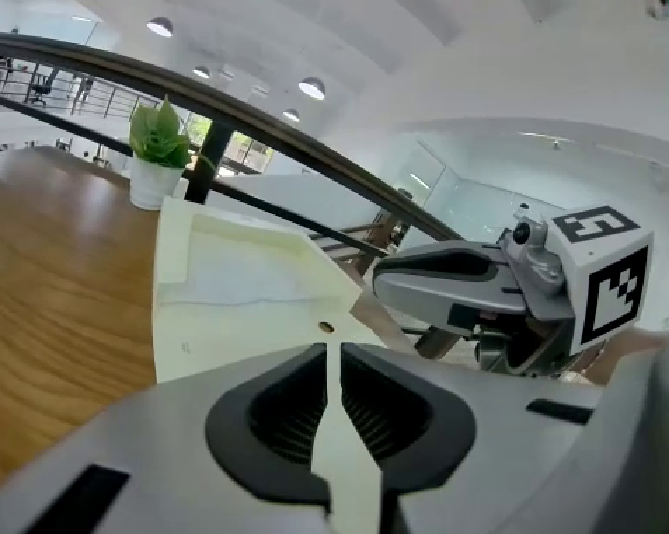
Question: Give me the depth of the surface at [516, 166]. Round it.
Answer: Approximately 2.42 m.

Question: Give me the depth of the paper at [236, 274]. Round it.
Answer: Approximately 0.32 m.

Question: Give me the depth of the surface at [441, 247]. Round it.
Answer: Approximately 0.18 m.

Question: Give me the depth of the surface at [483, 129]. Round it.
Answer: Approximately 1.66 m.

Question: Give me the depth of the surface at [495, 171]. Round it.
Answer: Approximately 2.77 m.

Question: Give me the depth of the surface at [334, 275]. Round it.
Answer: Approximately 0.41 m.

